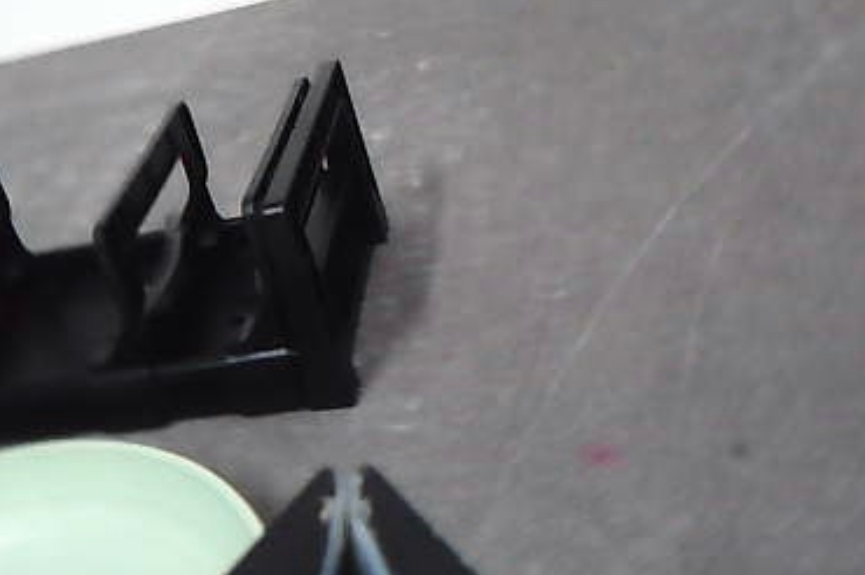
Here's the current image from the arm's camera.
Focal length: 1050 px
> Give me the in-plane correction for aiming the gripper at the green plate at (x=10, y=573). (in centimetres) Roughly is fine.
10 centimetres left and 13 centimetres down.
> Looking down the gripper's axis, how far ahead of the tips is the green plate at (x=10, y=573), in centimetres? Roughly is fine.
16 centimetres more.
